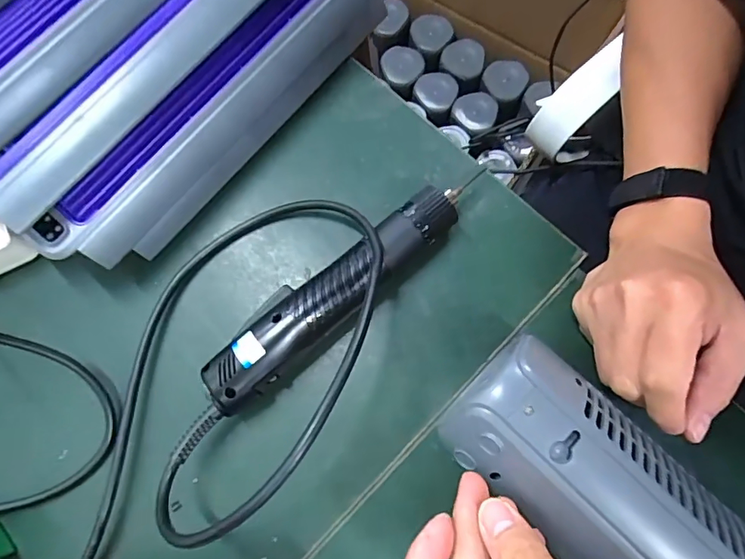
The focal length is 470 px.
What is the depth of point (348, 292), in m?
0.296
